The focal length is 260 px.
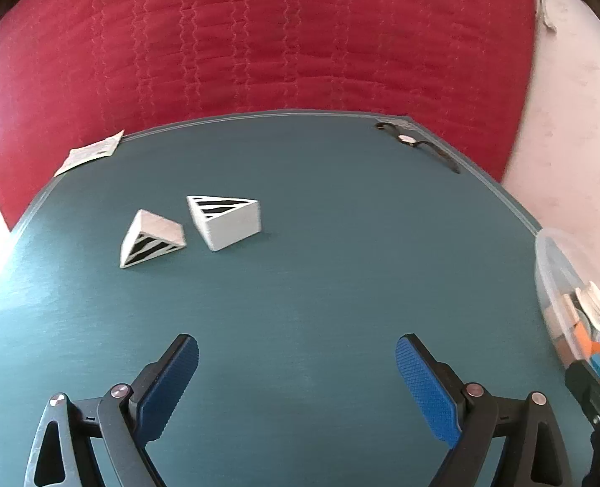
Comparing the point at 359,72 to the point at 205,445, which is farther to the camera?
the point at 359,72

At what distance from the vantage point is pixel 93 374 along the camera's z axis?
0.10 metres

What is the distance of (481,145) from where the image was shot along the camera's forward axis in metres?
0.61

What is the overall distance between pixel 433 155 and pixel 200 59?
462mm

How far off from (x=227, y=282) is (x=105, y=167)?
329 millimetres

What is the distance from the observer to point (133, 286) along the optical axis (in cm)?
15.7

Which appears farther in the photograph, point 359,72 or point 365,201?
point 359,72

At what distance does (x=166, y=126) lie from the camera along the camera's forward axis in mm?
423

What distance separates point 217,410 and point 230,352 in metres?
0.03

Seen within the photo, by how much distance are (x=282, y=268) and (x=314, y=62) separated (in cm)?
46.8

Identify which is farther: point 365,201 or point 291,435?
point 365,201

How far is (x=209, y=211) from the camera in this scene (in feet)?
0.56

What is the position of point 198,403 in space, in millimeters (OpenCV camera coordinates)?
(-53, 81, 106)

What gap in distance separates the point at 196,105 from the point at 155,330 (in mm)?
467

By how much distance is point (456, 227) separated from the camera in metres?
0.23

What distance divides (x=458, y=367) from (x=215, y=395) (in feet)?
0.47

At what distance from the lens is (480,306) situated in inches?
6.18

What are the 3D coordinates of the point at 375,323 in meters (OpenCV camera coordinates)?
(0.046, 0.049, 0.148)

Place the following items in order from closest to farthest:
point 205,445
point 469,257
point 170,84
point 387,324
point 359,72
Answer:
point 205,445
point 387,324
point 469,257
point 170,84
point 359,72

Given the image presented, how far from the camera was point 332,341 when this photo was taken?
13.8cm

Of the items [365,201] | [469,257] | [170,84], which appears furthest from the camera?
[170,84]

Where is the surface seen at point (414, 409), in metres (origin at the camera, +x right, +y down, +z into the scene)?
(0.062, 0.087, 0.107)

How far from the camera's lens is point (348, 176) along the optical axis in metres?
0.28
